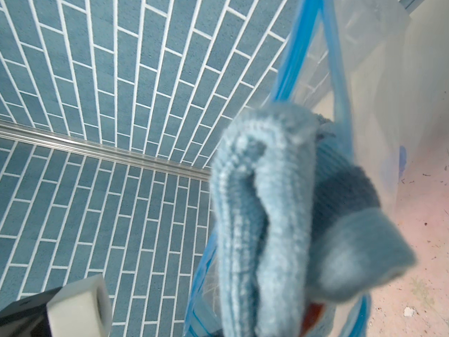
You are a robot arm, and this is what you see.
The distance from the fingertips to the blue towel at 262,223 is 5 cm.
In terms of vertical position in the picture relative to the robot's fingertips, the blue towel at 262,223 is further up.
